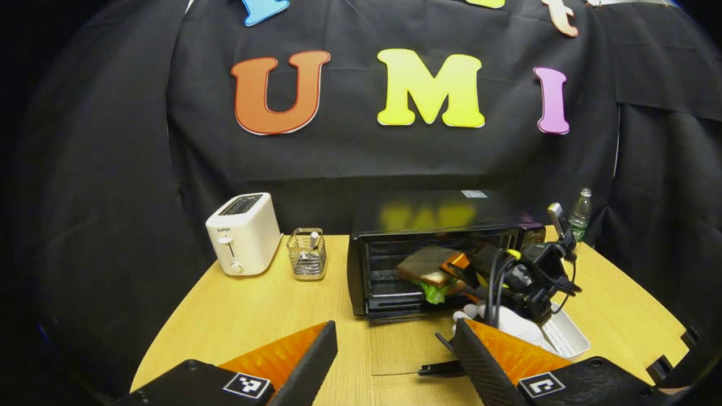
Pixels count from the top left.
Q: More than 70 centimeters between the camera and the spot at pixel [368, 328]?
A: No
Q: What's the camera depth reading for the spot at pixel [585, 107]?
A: Approx. 63.1 centimeters
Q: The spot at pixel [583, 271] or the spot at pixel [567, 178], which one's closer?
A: The spot at pixel [583, 271]
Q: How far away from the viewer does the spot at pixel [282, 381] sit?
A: Approx. 7.7 centimeters
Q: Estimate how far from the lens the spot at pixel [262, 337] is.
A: Approx. 36.5 centimeters
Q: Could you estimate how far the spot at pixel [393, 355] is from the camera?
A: Approx. 33.1 centimeters
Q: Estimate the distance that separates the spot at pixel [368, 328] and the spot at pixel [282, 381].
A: Approx. 35.8 centimeters
